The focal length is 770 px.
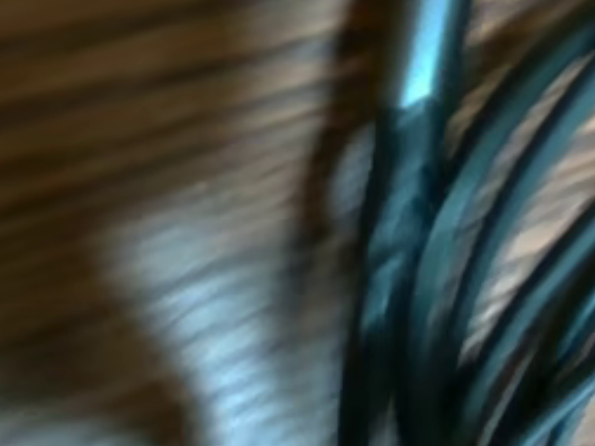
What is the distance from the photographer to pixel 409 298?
0.09m

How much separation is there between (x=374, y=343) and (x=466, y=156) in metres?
0.03

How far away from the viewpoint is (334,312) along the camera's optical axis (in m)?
0.10

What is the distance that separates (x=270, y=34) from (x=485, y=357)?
0.177 ft

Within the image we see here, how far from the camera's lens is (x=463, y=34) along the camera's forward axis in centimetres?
8.1

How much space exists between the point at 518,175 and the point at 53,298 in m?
0.06

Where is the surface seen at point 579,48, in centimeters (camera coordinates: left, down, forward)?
(-3.2, -2.0, 8.5)

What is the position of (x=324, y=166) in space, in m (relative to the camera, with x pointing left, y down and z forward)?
(-0.003, -0.006, 0.086)

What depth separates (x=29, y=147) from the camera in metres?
0.08

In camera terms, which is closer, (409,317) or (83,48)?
(83,48)

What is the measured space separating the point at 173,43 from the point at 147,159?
0.48 inches

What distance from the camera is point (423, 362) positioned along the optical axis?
0.10m

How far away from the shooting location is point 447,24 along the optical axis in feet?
0.26

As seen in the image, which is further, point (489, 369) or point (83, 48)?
point (489, 369)

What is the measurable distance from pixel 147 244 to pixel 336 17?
3.1cm

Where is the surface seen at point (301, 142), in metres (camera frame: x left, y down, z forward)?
(-0.001, -0.009, 0.084)

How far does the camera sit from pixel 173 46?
7.6 cm

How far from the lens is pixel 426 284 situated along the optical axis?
0.09 metres

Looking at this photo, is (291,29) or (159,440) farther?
(159,440)

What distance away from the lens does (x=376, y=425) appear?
0.347 feet

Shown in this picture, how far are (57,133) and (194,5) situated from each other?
1.8cm
